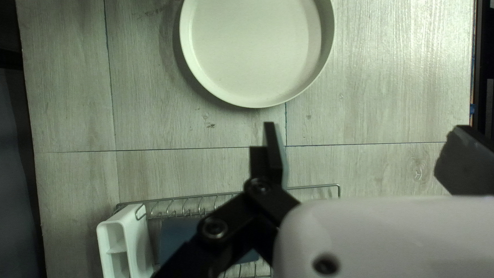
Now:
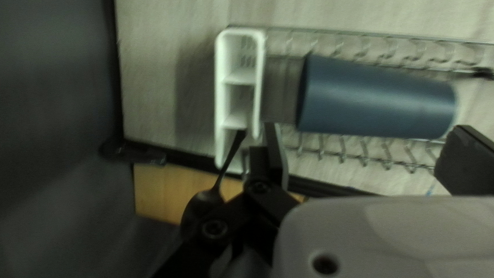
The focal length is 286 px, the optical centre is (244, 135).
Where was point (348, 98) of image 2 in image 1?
hidden
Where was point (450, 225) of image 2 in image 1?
on the gripper
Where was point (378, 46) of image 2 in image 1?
[222, 198]
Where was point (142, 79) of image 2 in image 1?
[60, 249]
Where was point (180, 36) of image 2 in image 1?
[85, 214]
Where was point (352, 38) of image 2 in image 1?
[204, 196]
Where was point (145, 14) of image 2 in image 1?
[58, 203]
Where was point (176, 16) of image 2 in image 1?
[81, 201]
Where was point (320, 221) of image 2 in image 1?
on the gripper
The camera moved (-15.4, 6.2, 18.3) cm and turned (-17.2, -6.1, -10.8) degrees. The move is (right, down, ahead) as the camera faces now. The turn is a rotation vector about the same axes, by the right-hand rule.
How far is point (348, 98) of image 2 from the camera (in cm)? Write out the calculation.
Match in image 1: hidden, so can't triangulate
Depth by eye ≈ 28.4 cm
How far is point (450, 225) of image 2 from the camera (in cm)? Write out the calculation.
Match in image 1: it moves with the camera, so can't triangulate
Depth by eye ≈ 7.2 cm
